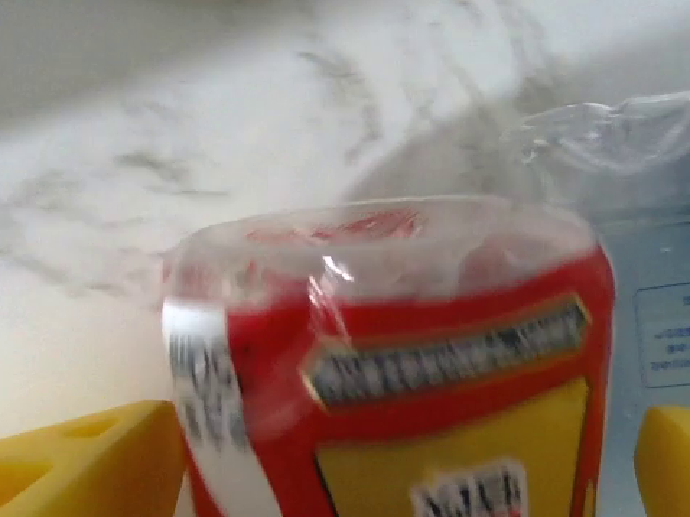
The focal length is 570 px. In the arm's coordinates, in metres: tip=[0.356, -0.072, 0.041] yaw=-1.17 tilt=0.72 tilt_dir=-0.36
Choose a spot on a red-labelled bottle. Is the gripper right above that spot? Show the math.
Red-labelled bottle: at (393, 345)
Going straight down, the gripper lands at: (409, 433)
Offset right in the image ≈ -0.018 m
Offset up in the image ≈ 0.021 m
Image right, in the arm's axes = (cos(yaw), sin(yaw)) = (cos(-1.17), sin(-1.17)) = (0.390, -0.921)
Image up, in the arm's axes = (-sin(yaw), cos(yaw)) = (0.921, 0.390)
Move = offset right × image right + offset up × image up = -0.018 × (0.390, -0.921) + 0.021 × (0.921, 0.390) = (0.012, 0.025) m
Target = tip + move = (0.356, -0.072) + (0.012, 0.025) = (0.368, -0.047) m
Distance to move = √(0.012² + 0.025²) = 0.028 m
Lined up (within 0.02 m)? 0.028 ≥ 0.02, so no
